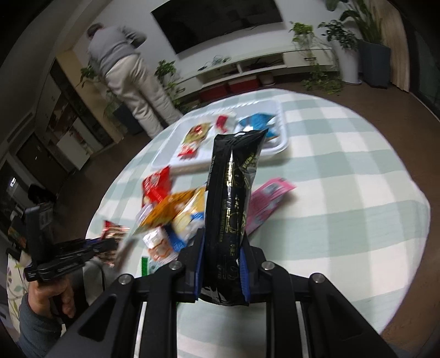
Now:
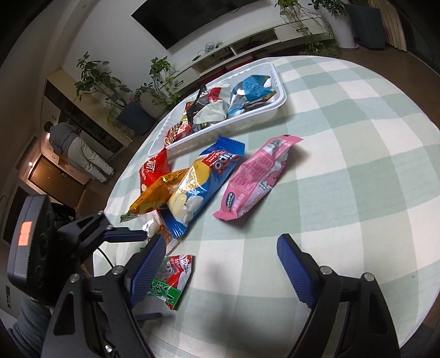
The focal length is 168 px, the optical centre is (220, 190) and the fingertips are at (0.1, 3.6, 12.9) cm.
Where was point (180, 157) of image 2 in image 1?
[181, 176]
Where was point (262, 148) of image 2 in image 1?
[261, 189]
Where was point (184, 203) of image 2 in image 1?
[188, 224]
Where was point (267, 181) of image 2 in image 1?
[261, 216]
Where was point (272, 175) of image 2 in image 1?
[266, 212]
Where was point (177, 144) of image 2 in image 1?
[182, 164]
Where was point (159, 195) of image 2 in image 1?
[168, 212]
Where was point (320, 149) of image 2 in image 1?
[308, 195]
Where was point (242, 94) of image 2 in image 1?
[251, 131]
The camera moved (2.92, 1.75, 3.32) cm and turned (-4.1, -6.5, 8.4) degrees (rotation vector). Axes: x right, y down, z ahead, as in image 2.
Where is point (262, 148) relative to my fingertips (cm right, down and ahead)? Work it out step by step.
In image 1: (261, 189)
Lens distortion: small
Without the rotation = (261, 189) rotated by (4.1, 6.5, -8.4) degrees = (281, 169)
Parallax in y = 169 - 148 = 21 px
Pixels from centre = 169 - 190 = -21 px
Depth = (focal length * move down - pixels from centre * move ahead) / parallax = (168 * 1.75 - (-21) * 3.32) / 21 = (294 - (-69.72)) / 21 = 363.72 / 21 = 17.3 cm
Right of the camera ~ 4.5 cm
Down from the camera ~ -4.4 cm
From the fingertips = (right, down, depth) - fingertips = (4.5, -4.4, 17.3) - (0.1, 3.6, 12.9) = (4.4, -8.0, 4.4) cm
Between the fingers? no
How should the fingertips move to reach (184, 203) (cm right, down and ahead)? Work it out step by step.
In image 1: (188, 224)
Lens distortion: small
Without the rotation = (188, 224) rotated by (4.1, 6.5, -8.4) degrees = (212, 214)
Parallax in x = 212 - 184 = 28 px
Pixels from centre = 212 - 220 = -8 px
Depth = (focal length * move right - pixels from centre * move ahead) / parallax = (168 * 2.92 - (-8) * 3.32) / 28 = (490.56 - (-26.56)) / 28 = 517.12 / 28 = 18.5 cm
Right of the camera = (x - centre x) * depth / focal length = (184 - 220) * 18.5 / 168 = -4.0 cm
Down from the camera = (y - centre y) * depth / focal length = (203 - 190) * 18.5 / 168 = 1.4 cm
From the fingertips = (right, down, depth) - fingertips = (-4.0, 1.4, 18.5) - (0.1, 3.6, 12.9) = (-4.1, -2.2, 5.6) cm
Between the fingers? no
